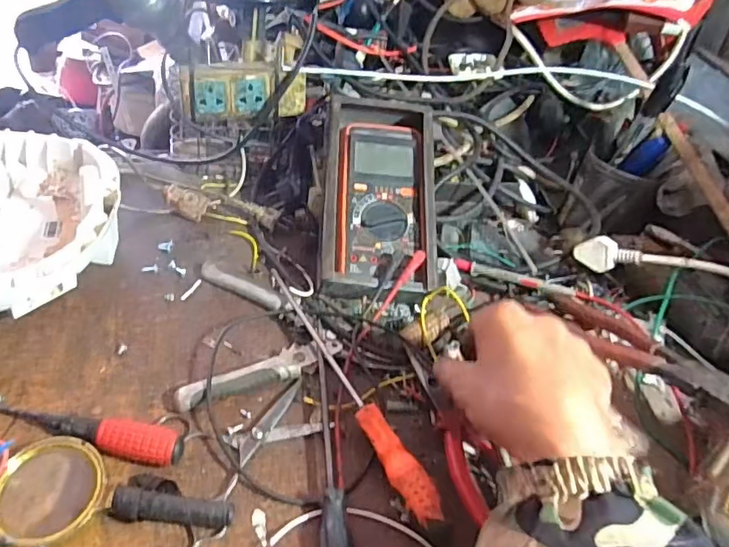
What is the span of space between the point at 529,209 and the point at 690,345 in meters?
0.219

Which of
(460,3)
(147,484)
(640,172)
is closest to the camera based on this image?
(147,484)

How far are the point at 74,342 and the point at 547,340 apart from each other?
0.353 meters

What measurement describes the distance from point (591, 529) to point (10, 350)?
406 millimetres

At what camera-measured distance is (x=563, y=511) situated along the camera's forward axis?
29.0 cm

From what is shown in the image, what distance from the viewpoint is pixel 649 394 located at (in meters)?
0.488

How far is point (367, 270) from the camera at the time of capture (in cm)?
50.6

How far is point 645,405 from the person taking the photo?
471mm

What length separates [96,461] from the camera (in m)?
0.350

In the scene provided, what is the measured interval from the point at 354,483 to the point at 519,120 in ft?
1.755

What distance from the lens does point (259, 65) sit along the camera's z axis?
1.829 feet

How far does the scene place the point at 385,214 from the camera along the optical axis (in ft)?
1.751

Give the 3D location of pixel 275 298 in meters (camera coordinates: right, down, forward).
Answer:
(-0.082, 0.021, 0.488)

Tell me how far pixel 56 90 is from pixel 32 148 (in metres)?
1.928

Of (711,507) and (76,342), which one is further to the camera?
(76,342)

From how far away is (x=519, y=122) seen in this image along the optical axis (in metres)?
0.739

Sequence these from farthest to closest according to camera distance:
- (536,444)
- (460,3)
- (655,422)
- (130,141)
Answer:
(130,141), (460,3), (655,422), (536,444)

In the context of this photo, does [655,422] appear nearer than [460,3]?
Yes

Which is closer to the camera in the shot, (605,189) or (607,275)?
(607,275)

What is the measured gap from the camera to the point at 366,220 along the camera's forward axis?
526mm

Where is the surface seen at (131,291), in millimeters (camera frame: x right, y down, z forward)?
(-214, 15, 477)

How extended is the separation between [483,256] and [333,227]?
178 millimetres

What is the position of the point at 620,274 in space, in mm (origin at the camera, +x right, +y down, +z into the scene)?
(247, -3, 579)
